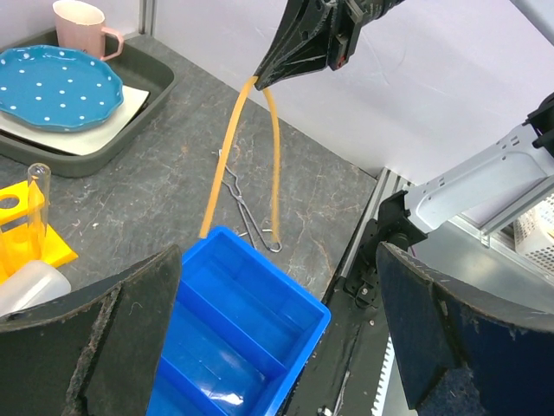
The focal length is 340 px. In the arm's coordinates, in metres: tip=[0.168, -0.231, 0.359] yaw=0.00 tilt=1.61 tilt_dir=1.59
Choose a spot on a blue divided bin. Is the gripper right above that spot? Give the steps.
Blue divided bin: pixel (256, 353)
Where the gripper would land: (186, 413)
Gap right in the picture ≈ 0.071 m
Gap up in the picture ≈ 0.065 m
Picture right, in the arm's axes = (cos(yaw), sin(yaw)) = (cos(0.00), sin(0.00)) = (1.000, 0.000)
Picture up, in the arm's axes = (-sin(yaw), cos(yaw)) = (0.000, 1.000)
Move = gap right · picture right + gap up · picture up = 0.071 · (1.000, 0.000) + 0.065 · (0.000, 1.000) = (0.071, 0.065) m
Goal = tip + move = (0.168, -0.231) + (0.071, 0.065) = (0.239, -0.166) m
Length of the move = √(0.071² + 0.065²) = 0.096 m
Lined up (within 0.02 m)? 0.096 ≥ 0.02, so no
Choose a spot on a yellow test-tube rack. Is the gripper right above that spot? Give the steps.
Yellow test-tube rack: pixel (56, 253)
Where the gripper would land: (186, 413)
Gap right in the picture ≈ -0.203 m
Gap up in the picture ≈ 0.166 m
Picture right, in the arm's axes = (cos(yaw), sin(yaw)) = (cos(0.00), sin(0.00)) = (1.000, 0.000)
Picture up, in the arm's axes = (-sin(yaw), cos(yaw)) = (0.000, 1.000)
Move = gap right · picture right + gap up · picture up = -0.203 · (1.000, 0.000) + 0.166 · (0.000, 1.000) = (-0.203, 0.166) m
Goal = tip + move = (0.168, -0.231) + (-0.203, 0.166) = (-0.035, -0.065) m
Length of the move = √((-0.203)² + 0.166²) = 0.262 m
Lined up (within 0.02 m)? 0.262 ≥ 0.02, so no
